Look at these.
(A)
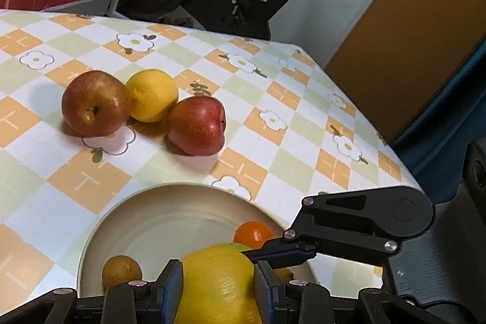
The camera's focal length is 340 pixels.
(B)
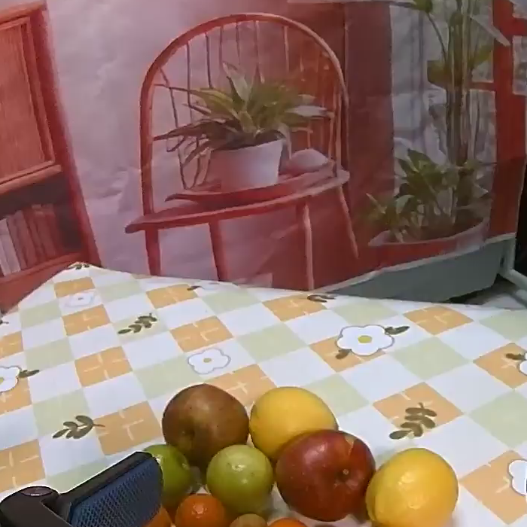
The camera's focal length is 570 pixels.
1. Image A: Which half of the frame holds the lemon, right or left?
left
